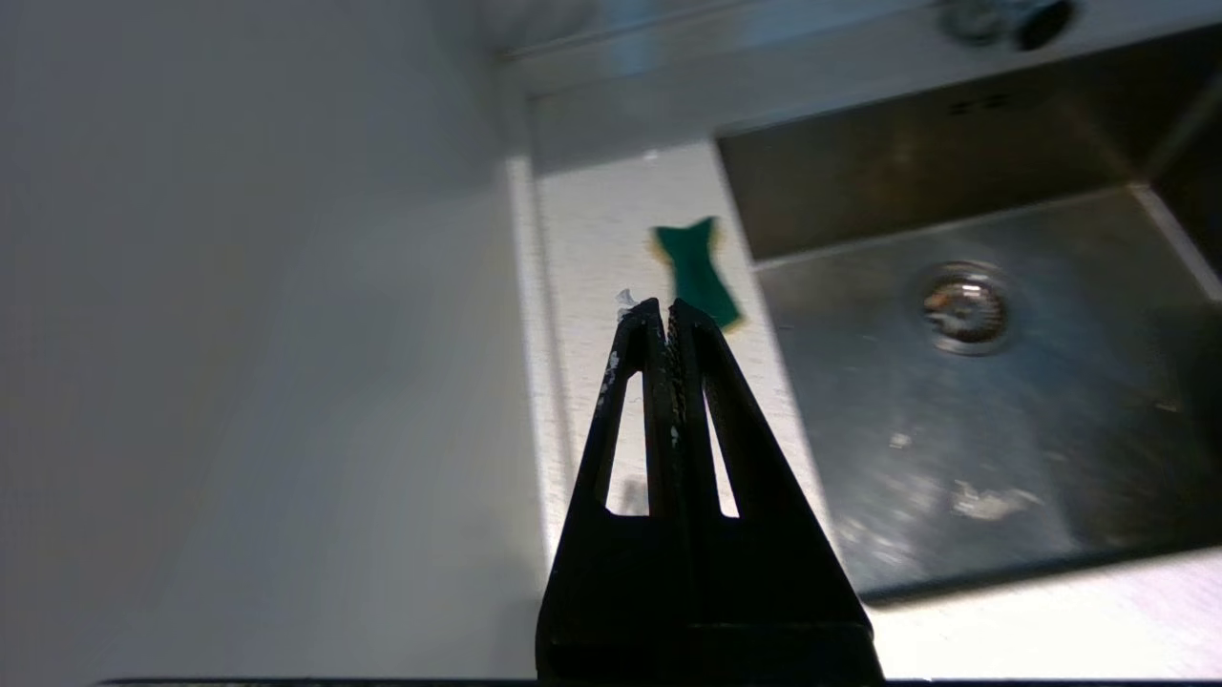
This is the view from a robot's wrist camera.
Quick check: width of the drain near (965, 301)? 8.4 cm
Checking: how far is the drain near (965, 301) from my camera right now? 62.7 cm
